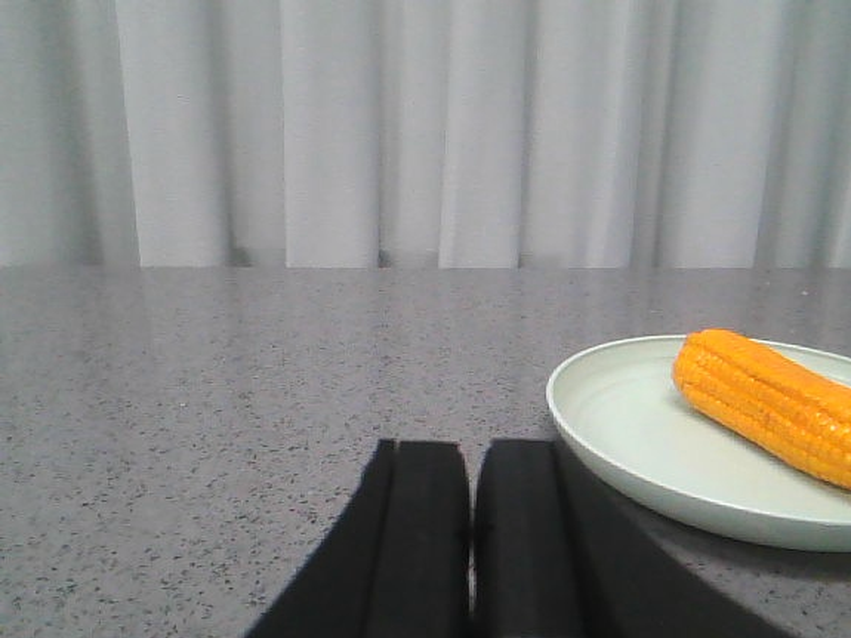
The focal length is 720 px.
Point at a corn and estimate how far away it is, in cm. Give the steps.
Position in the image: (810, 421)
Endpoints: (781, 457), (821, 376)
Size in pixels = sqrt((821 - 781)^2 + (457 - 376)^2) = 90 px
Actual size ≈ 4.3 cm
Distance = focal length * actual size / size in pixels = 720 * 4.3 / 90 = 34.4 cm
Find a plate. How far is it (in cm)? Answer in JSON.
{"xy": [619, 410], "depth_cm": 39.5}
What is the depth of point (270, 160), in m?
0.701
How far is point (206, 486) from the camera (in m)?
0.324
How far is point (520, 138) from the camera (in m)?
0.692
